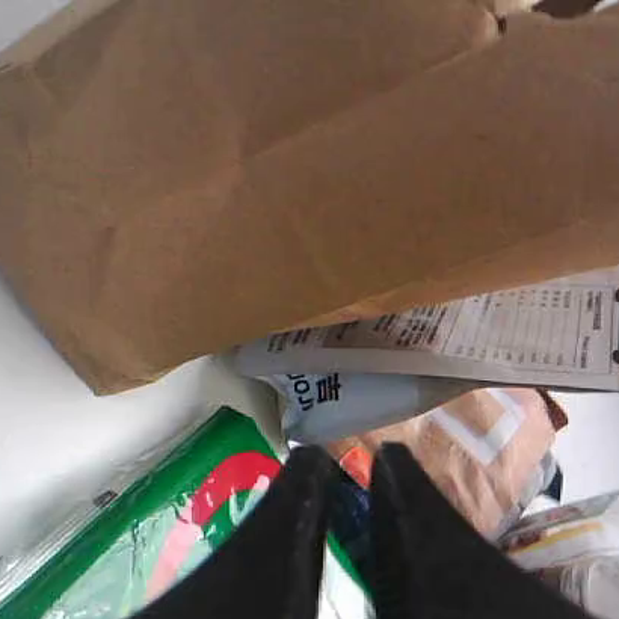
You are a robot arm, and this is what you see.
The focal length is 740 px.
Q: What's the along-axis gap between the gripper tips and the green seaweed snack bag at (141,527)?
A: Around 14.2 cm.
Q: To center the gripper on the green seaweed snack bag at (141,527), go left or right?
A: Left.
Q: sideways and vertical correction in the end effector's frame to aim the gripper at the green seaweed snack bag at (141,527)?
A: Left by 8.2 cm and down by 10.1 cm.
